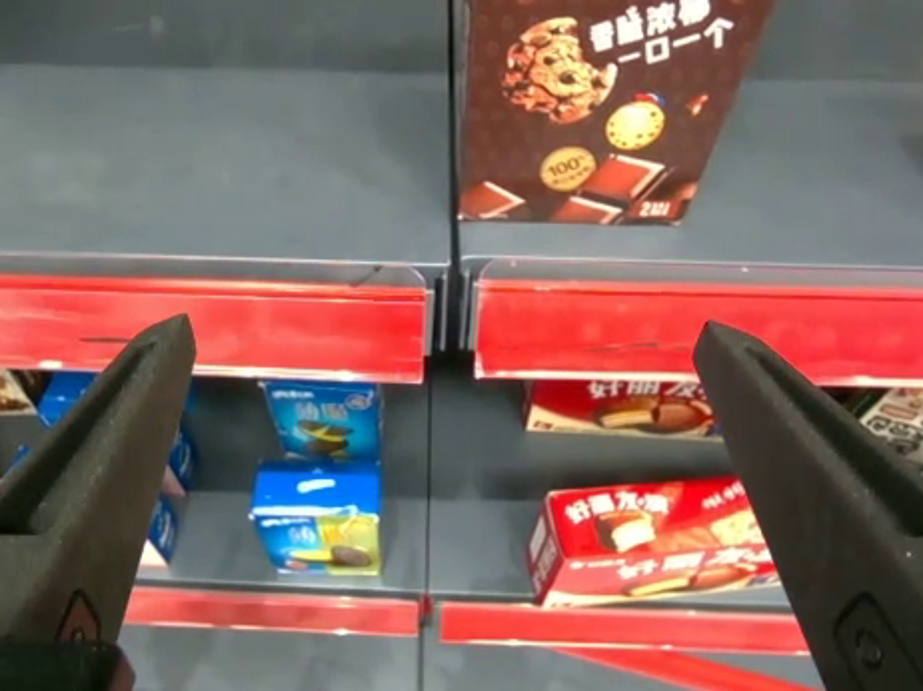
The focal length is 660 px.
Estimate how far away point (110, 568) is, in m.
0.087
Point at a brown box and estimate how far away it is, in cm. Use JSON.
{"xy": [602, 78], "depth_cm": 21.7}
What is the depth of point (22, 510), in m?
0.079
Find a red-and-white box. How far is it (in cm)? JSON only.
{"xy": [630, 540], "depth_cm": 51.9}
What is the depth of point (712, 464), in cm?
66.9
